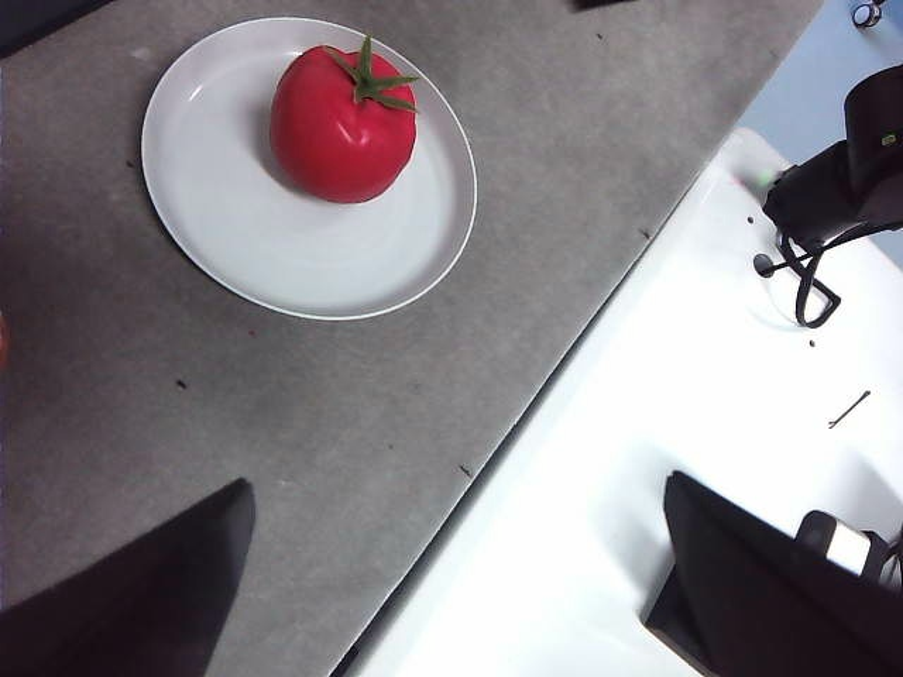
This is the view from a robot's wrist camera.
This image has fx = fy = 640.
Operator: Would the white plate located at (302, 254) get closer to the centre if the camera's view shifted left?
Robot: Yes.
Operator: Would turning the camera right swing it away from or toward the white plate located at (302, 254)?
Robot: Away from.
